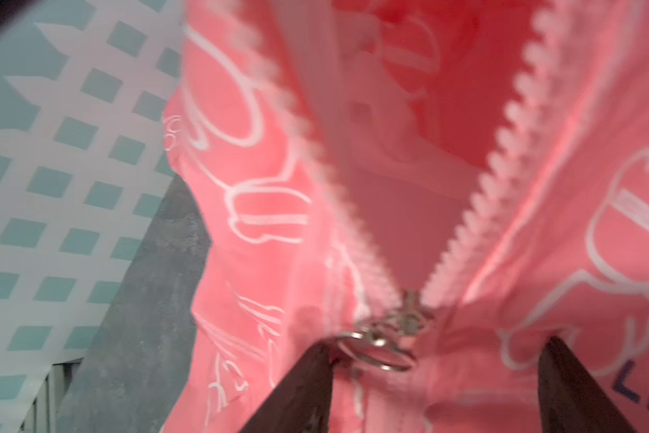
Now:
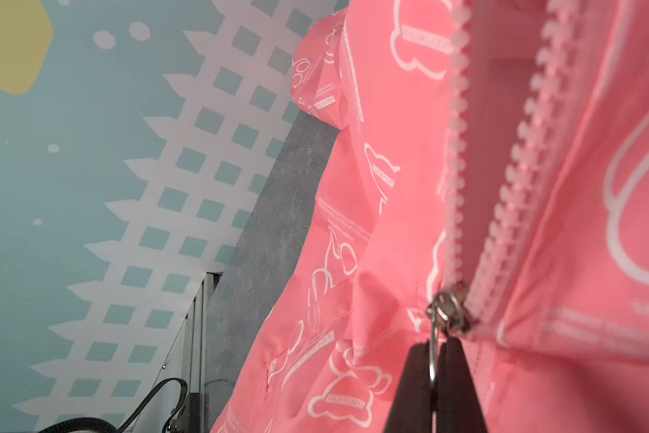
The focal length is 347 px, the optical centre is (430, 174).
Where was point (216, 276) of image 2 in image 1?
[68, 367]
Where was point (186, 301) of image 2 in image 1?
[21, 407]
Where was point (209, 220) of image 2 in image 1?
[54, 301]
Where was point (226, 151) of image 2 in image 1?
[76, 216]
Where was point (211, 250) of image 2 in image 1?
[59, 336]
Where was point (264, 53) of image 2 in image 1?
[127, 98]
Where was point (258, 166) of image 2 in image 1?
[125, 227]
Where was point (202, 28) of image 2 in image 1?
[35, 71]
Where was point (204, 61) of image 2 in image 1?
[40, 111]
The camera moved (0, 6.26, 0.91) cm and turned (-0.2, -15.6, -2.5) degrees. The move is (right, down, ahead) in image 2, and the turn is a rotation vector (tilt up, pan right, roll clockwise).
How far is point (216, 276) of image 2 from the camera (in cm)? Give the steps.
Match in image 1: (68, 367)
Lens distortion: small, but non-square pixels can throw off triangulation
Depth by eye ≈ 56.2 cm
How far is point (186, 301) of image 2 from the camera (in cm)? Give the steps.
Match in image 1: (21, 407)
Lens distortion: small, but non-square pixels can throw off triangulation
Depth by eye ≈ 55.0 cm
